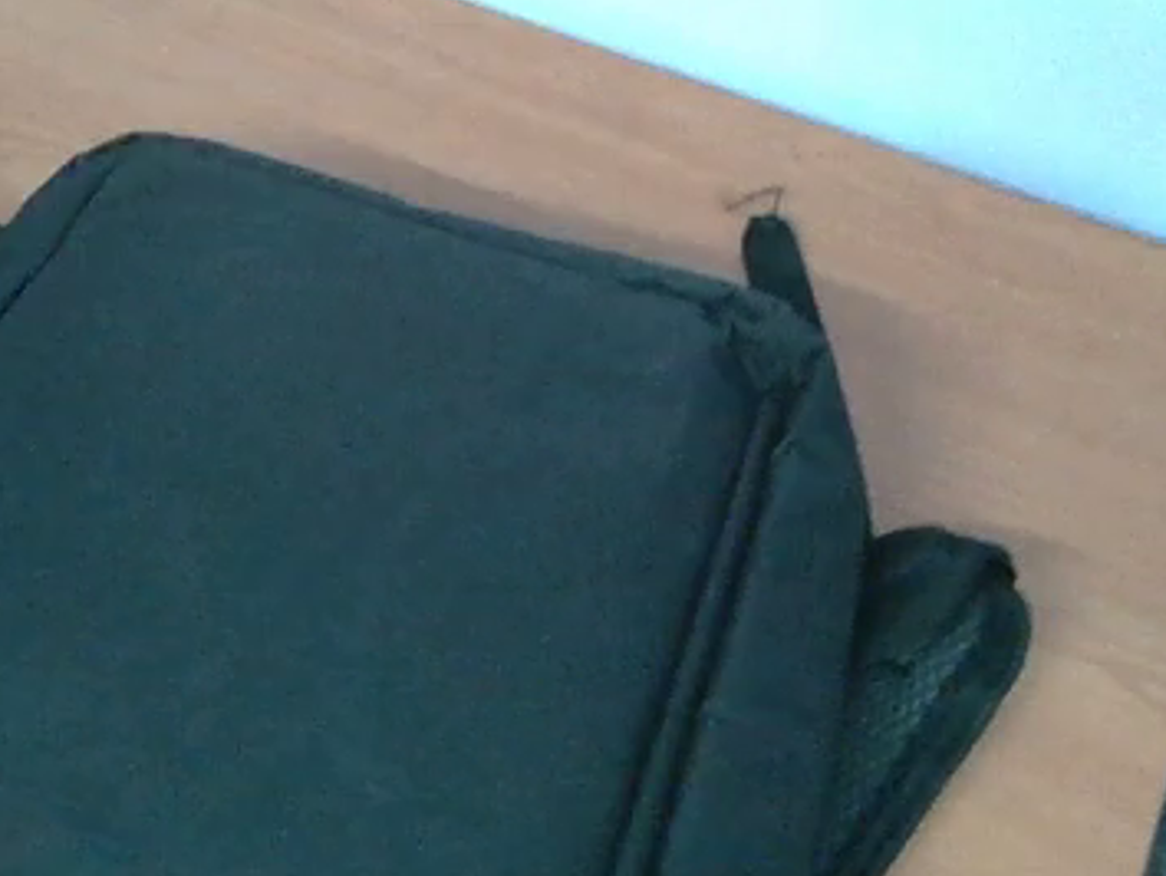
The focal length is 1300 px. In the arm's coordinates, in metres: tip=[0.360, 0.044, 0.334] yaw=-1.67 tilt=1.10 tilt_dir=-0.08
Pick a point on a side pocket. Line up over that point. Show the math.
Side pocket: pixel (933, 676)
Going straight down, the gripper lands: below the image
Offset right in the image ≈ 0.107 m
Offset up in the image ≈ 0.141 m
Image right, in the arm's axes = (cos(yaw), sin(yaw)) = (cos(-1.67), sin(-1.67)) = (-0.099, -0.995)
Image up, in the arm's axes = (-sin(yaw), cos(yaw)) = (0.995, -0.099)
Move = offset right × image right + offset up × image up = 0.107 × (-0.099, -0.995) + 0.141 × (0.995, -0.099) = (0.130, -0.120) m
Goal = tip + move = (0.360, 0.044) + (0.130, -0.120) = (0.490, -0.076) m
Distance to move = √(0.130² + (-0.120)²) = 0.177 m
Lined up before moving (within 0.02 m)? 0.177 ≥ 0.02, so no
